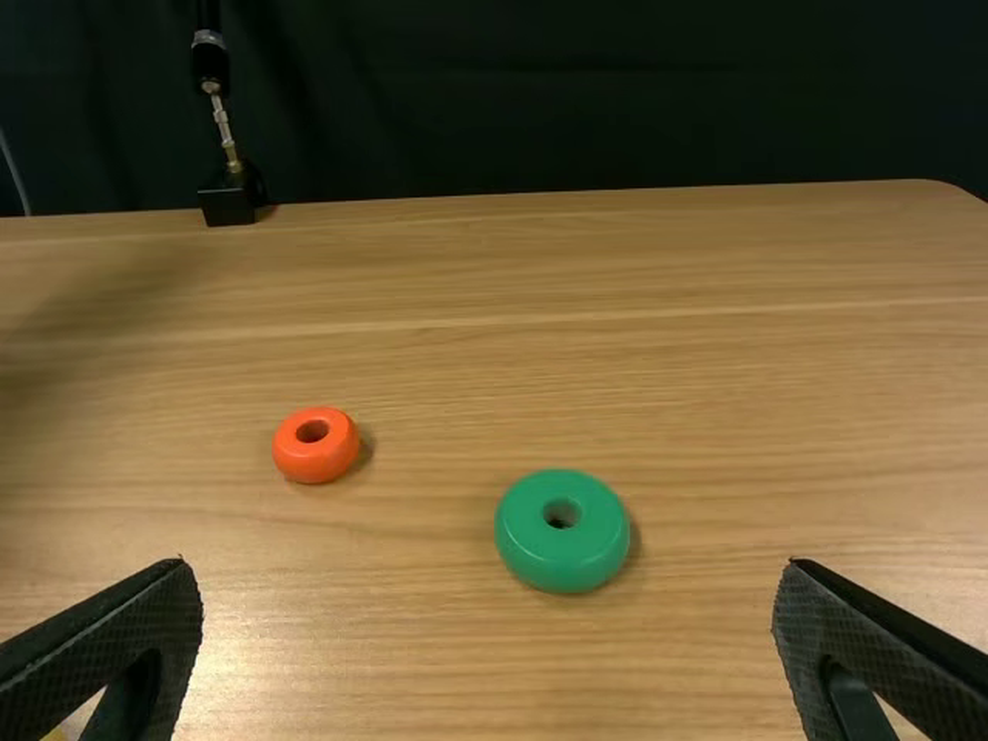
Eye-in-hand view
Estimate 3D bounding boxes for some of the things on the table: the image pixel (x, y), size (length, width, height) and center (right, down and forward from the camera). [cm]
1. green ring: [558, 531], [5.5, 5.3, 2.1], [3.0, 7.2, 26.0] cm
2. orange ring: [318, 445], [4.0, 3.5, 2.1], [-8.9, 4.2, 30.4] cm

